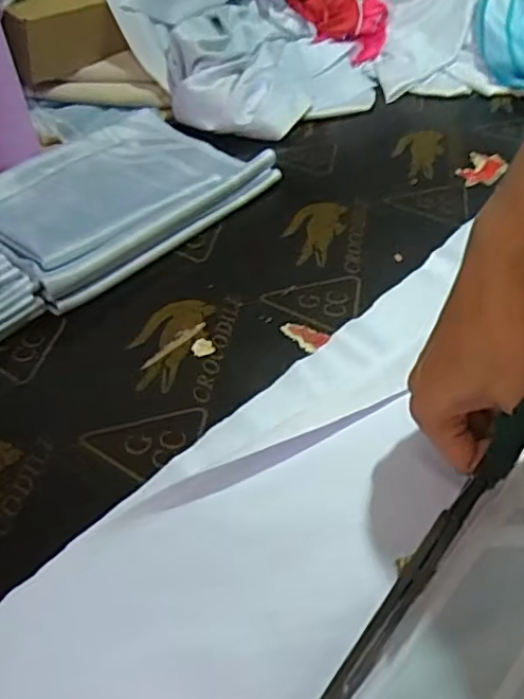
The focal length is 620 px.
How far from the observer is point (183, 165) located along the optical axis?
691 mm

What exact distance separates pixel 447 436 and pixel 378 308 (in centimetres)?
18.4

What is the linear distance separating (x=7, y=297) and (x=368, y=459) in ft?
1.035

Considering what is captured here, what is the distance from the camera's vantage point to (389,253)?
1.921 ft

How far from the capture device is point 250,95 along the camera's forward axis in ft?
2.484

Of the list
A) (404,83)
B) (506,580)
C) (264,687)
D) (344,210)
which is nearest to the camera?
(264,687)

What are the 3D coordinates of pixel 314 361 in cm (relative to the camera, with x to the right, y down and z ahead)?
(4.2, 1.0, 48.1)

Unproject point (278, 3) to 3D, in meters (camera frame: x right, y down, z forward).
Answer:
(0.024, -0.464, 0.855)

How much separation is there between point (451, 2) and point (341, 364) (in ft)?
2.243

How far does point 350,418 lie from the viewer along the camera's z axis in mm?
434

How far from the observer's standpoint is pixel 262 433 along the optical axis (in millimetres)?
422

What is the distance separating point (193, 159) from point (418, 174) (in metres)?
0.249

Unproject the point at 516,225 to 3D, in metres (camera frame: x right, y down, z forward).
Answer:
(0.128, -0.062, 0.310)

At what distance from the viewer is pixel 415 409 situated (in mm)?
371

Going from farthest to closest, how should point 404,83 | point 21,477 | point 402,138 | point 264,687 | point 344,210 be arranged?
point 404,83 → point 402,138 → point 344,210 → point 21,477 → point 264,687

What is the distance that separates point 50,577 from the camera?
14.20 inches

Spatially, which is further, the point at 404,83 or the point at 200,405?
the point at 404,83

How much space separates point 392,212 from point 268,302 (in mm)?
186

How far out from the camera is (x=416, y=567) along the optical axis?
319 millimetres

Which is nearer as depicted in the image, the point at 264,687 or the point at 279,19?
the point at 264,687

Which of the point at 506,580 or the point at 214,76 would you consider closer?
the point at 506,580

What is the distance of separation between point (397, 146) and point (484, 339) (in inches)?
18.77

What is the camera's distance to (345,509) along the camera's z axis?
1.284ft
